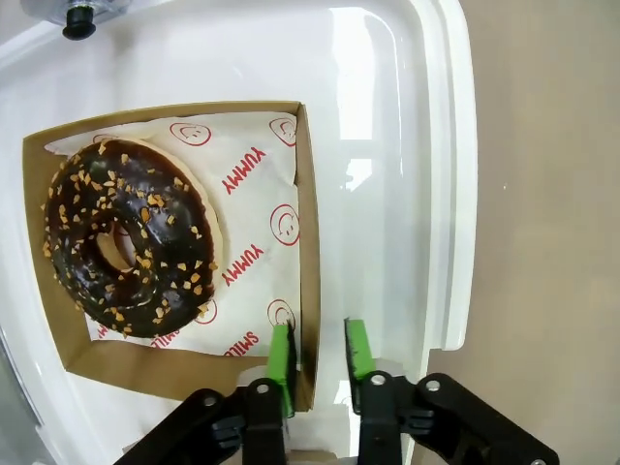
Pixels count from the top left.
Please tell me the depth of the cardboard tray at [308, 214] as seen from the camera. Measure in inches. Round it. ~6 in
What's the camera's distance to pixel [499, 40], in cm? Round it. ~13 cm
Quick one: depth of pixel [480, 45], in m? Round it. ~0.14 m
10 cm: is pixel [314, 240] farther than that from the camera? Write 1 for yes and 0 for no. 1
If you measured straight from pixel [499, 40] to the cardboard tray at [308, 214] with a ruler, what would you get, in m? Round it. ~0.13 m
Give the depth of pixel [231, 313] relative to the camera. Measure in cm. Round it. ~17 cm
